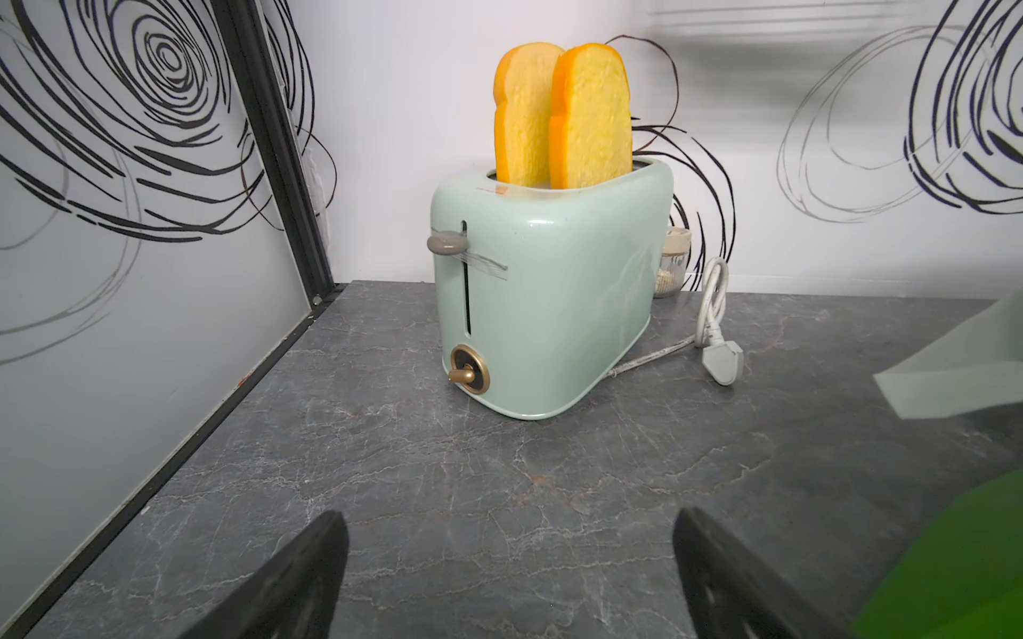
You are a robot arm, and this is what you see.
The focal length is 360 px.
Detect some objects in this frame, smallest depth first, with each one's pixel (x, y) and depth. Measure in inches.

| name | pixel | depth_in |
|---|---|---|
| mint green toaster | [541, 292] | 8.8 |
| yellow bread slice | [524, 75] | 10.3 |
| yellow bread slice | [591, 135] | 10.3 |
| small glass jar | [671, 277] | 17.4 |

